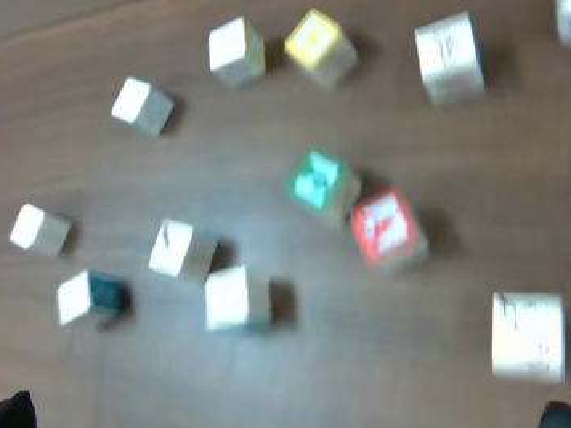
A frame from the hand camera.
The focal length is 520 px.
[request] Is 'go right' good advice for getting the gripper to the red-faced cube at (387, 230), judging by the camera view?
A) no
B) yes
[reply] B
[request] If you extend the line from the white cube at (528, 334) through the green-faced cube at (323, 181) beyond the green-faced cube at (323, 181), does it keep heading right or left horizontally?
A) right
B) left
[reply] B
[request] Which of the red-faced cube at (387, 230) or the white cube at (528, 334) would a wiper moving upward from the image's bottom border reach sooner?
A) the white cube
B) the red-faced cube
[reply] A
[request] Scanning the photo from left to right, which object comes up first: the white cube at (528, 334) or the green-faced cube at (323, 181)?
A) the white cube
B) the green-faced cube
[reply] B
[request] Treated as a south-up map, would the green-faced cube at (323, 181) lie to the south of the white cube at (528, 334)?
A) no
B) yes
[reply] B
